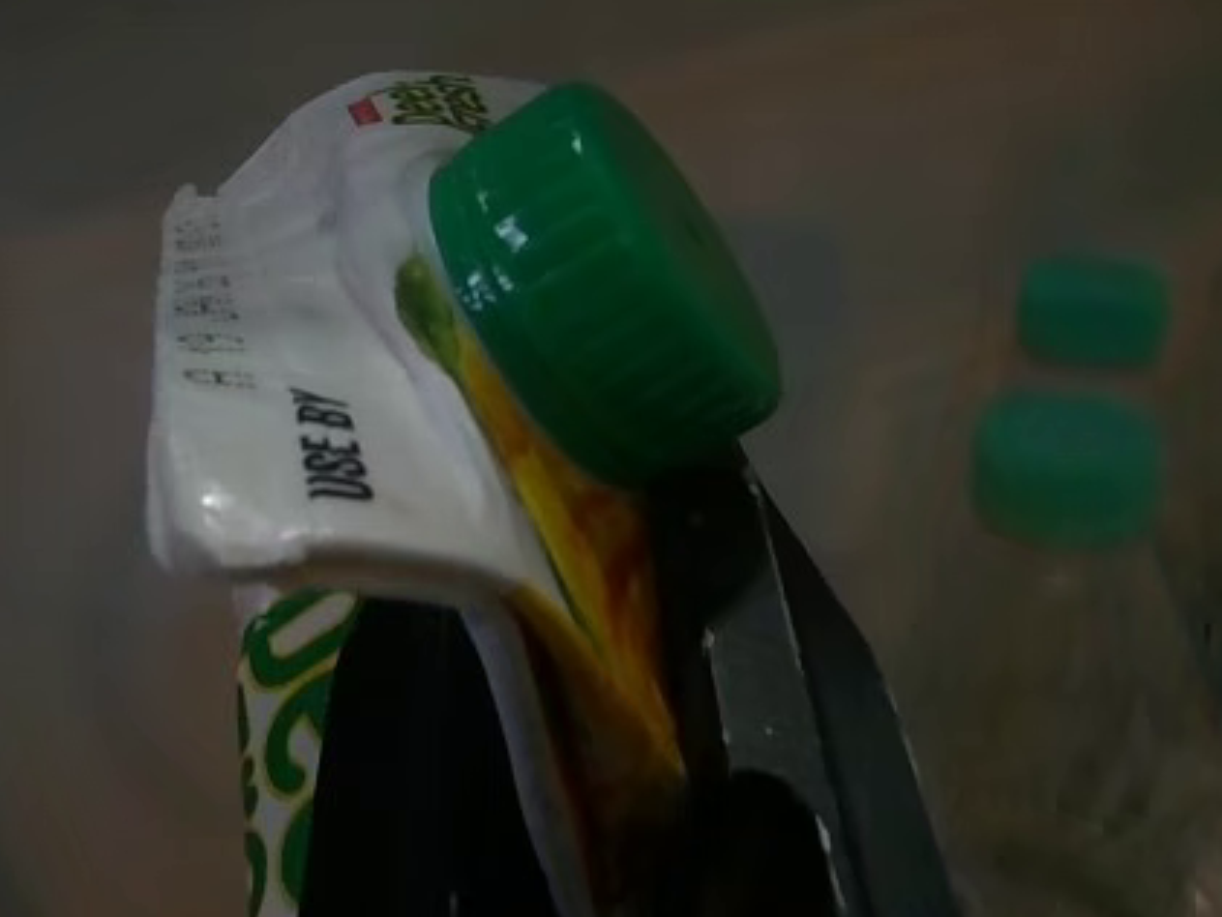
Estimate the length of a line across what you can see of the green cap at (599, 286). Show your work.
True span ~ 2.4 cm
Edge pixels: (496, 125), (708, 455)
Span in the image = sqrt((708 - 496)**2 + (455 - 125)**2) = 392 px
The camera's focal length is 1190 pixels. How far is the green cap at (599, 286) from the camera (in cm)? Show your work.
Distance from the camera = focal length * true span / span in the image = 1190 * 2.4 / 392 = 7.3 cm
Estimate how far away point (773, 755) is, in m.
0.06
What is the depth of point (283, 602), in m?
0.08
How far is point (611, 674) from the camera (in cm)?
6.3
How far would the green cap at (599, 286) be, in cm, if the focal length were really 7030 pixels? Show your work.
Distance from the camera = focal length * true span / span in the image = 7030 * 2.4 / 392 = 43.0 cm
